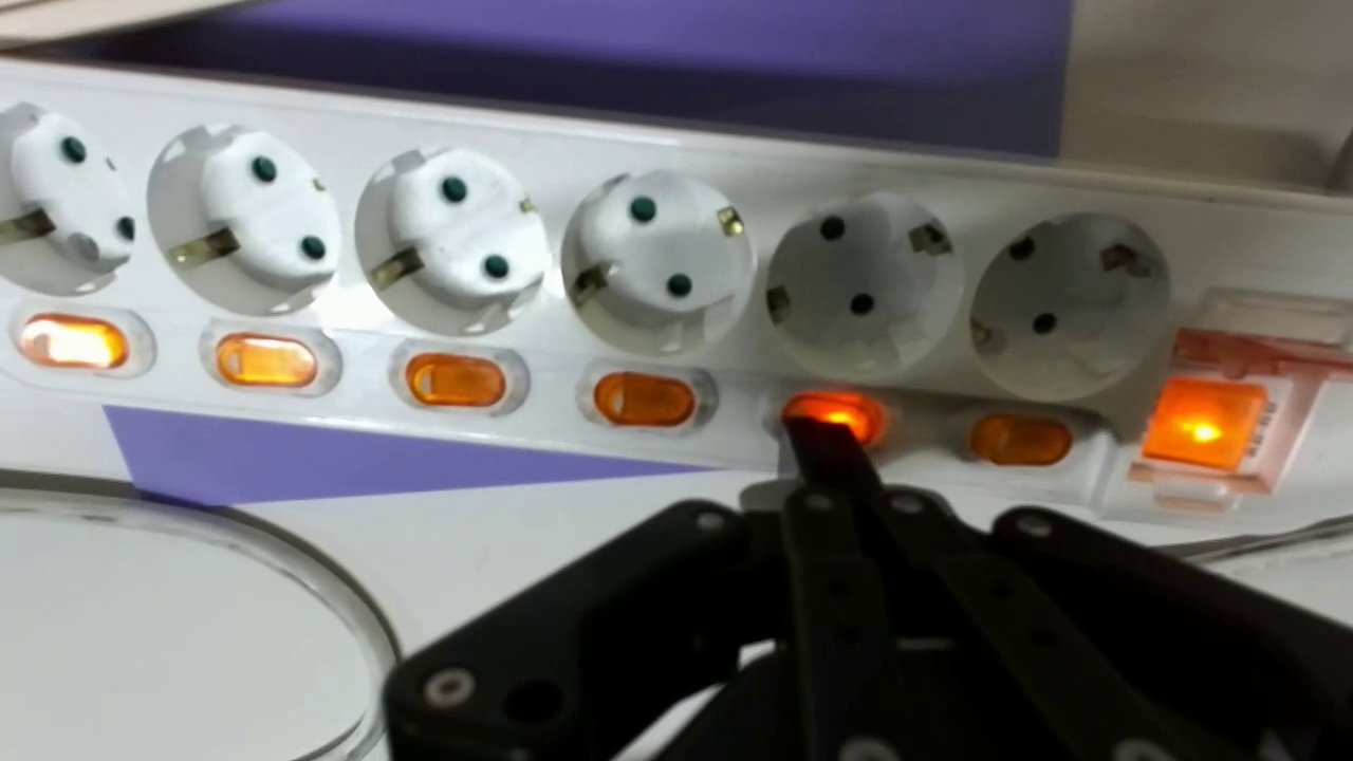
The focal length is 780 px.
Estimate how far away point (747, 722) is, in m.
0.083
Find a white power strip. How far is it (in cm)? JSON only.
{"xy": [551, 346], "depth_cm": 16.7}
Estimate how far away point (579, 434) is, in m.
0.177
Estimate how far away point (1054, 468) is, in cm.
17.6
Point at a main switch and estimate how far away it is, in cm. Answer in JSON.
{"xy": [1205, 424], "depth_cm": 16.9}
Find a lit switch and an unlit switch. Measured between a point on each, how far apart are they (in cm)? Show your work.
Lit switch: at (860, 414), depth ≈ 17.2 cm
Unlit switch: at (1022, 439), depth ≈ 17.2 cm
Offset in the image plane ≈ 3.6 cm
Depth offset = 17.2 - 17.2 = 0.0 cm
Distance = sqrt(offset in the image plane^2 + depth offset^2) = sqrt(3.6^2 + 0.0^2) = 3.6 cm
